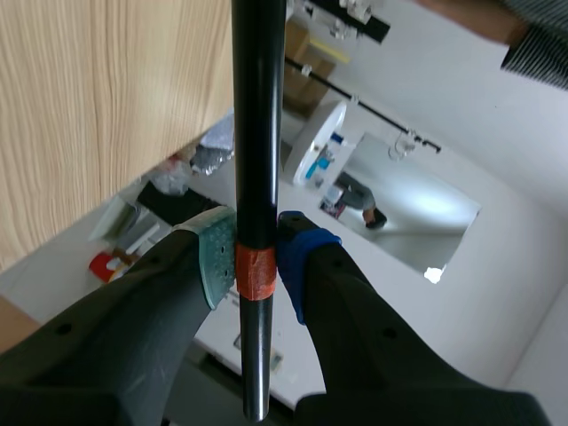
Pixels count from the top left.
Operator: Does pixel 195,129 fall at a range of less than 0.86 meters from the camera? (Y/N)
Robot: Y.
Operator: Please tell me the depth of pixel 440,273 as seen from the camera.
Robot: ~2.21 meters.
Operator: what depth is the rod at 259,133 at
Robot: ~0.09 meters.
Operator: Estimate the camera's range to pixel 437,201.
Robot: ~2.26 meters.
